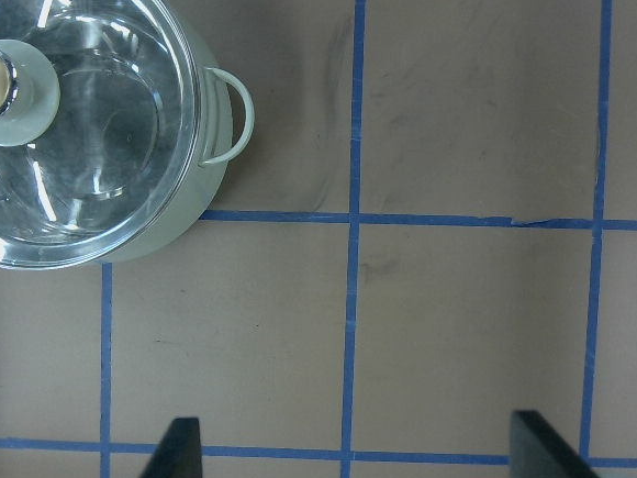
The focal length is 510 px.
Q: If the gripper were to line up with the lid at (92, 149), would it shift left or right?
A: I'm going with left.
Q: If we only count the gripper's forward direction, how far is the lid at (92, 149) from the fingertips?
A: The lid at (92, 149) is 24 cm ahead.
